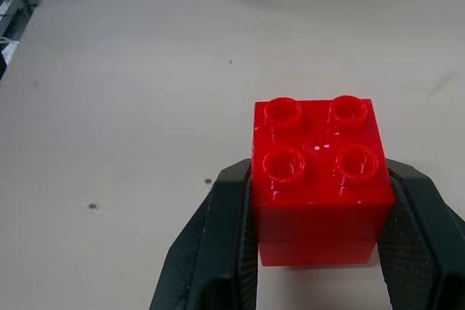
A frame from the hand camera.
What's the minimum gripper opening that fits around the red cube near column 317, row 174, in centimetres?

2.9 centimetres

How far away does the red cube near column 317, row 174 sit from the point where this was shot, in centimetres?

7.7 centimetres

The red cube near column 317, row 174 — real length, in centimetres?

4.4 centimetres

